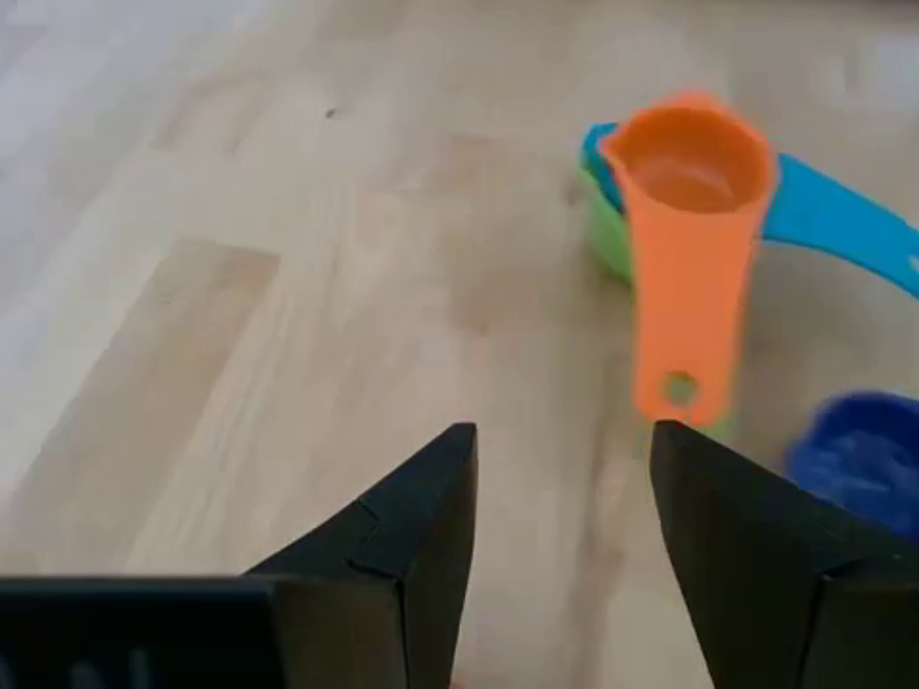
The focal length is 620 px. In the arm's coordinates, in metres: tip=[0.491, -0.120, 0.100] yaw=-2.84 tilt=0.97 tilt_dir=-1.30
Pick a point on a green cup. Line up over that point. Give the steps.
Green cup: pixel (602, 215)
Where the gripper would land: (532, 597)
Gap right in the picture ≈ 0.027 m
Gap up in the picture ≈ 0.133 m
Picture right, in the arm's axes = (cos(yaw), sin(yaw)) = (cos(-2.84), sin(-2.84)) = (-0.955, -0.297)
Picture up, in the arm's axes = (-sin(yaw), cos(yaw)) = (0.297, -0.955)
Move = gap right × picture right + gap up × picture up = 0.027 × (-0.955, -0.297) + 0.133 × (0.297, -0.955) = (0.014, -0.135) m
Target = tip + move = (0.491, -0.120) + (0.014, -0.135) = (0.505, -0.255) m
Length of the move = √(0.014² + (-0.135)²) = 0.136 m
Lined up before the move (within 0.02 m)? 0.136 ≥ 0.02, so no
